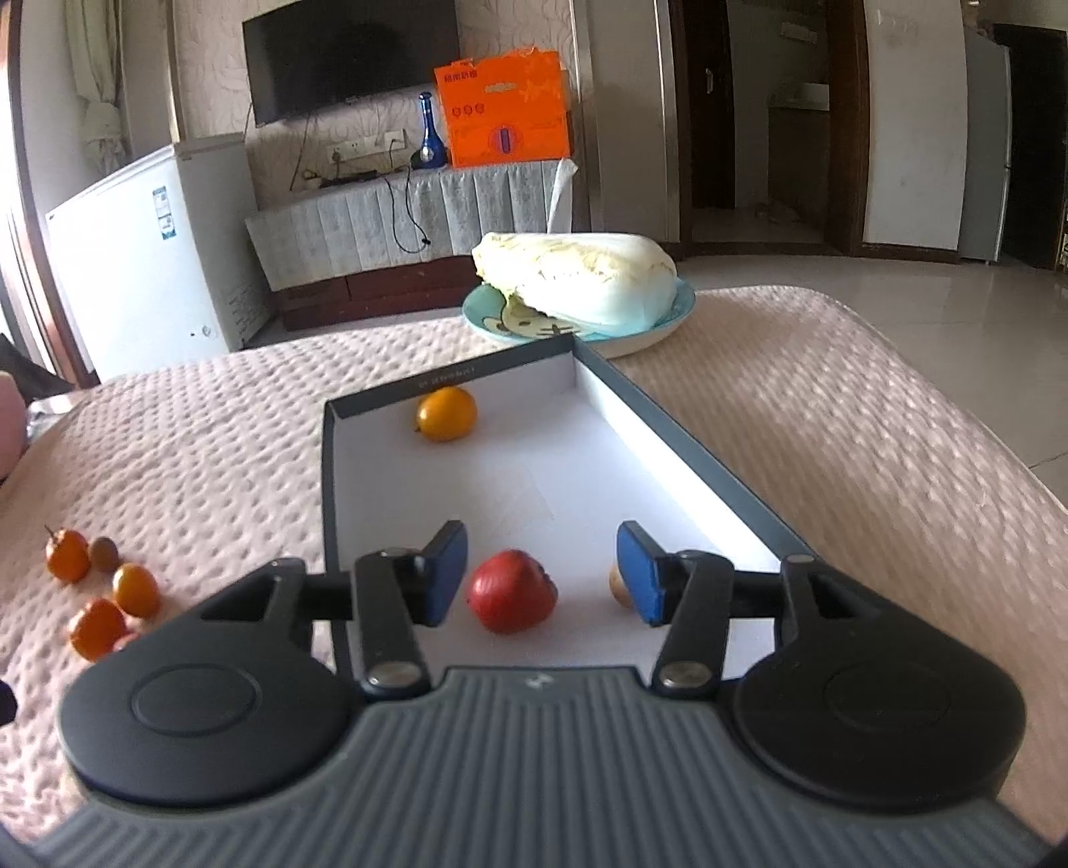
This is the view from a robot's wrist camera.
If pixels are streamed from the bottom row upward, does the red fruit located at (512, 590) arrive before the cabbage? yes
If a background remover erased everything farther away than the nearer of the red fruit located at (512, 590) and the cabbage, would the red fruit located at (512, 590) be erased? no
